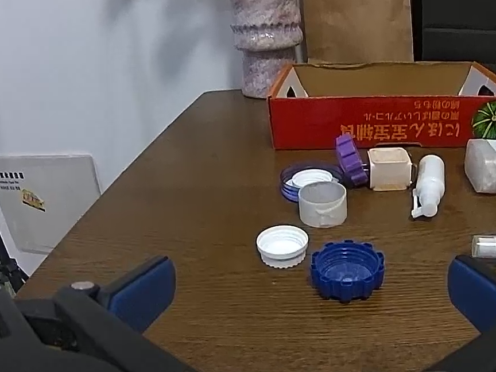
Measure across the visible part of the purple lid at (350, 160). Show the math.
Real span ~ 5.6 cm
Endpoints: (338, 136), (362, 184)
Span in pixels = sqrt((362 - 338)**2 + (184 - 136)**2) = 54 px
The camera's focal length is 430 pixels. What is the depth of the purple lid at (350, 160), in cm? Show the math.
Depth = focal length * real span / span in pixels = 430 * 5.6 / 54 = 44.6 cm
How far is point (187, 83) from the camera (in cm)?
92.1
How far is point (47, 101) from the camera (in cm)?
95.5
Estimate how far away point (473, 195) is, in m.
0.42
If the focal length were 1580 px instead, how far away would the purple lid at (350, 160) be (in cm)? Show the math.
Depth = focal length * real span / span in pixels = 1580 * 5.6 / 54 = 163.9 cm
